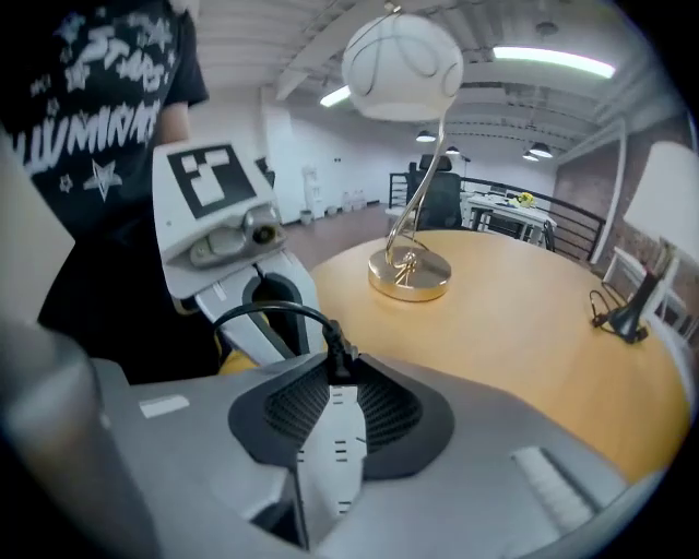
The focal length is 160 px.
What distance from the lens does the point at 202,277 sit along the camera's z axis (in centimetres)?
9.1

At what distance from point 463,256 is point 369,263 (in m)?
0.247

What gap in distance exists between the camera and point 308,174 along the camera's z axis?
3.331 metres

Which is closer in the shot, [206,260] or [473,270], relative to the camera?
[206,260]

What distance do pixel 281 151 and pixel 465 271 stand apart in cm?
387.8

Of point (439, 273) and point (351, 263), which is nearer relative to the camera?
point (439, 273)

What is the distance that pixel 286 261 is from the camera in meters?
0.145

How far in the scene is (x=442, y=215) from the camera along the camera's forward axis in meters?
1.332

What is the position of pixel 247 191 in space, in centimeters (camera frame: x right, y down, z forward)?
(-7.6, -6.4, 10.5)

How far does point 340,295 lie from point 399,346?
4.77 inches

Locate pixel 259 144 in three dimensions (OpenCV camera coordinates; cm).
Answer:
(-168.5, -251.4, 241.6)

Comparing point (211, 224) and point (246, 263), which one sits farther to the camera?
point (246, 263)

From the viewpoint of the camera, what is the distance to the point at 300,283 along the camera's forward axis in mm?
145

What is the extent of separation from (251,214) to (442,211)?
162.7 cm

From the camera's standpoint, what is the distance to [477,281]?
0.267m

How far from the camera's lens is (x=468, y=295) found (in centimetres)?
23.9

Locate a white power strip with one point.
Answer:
[331, 460]

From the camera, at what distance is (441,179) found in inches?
49.98
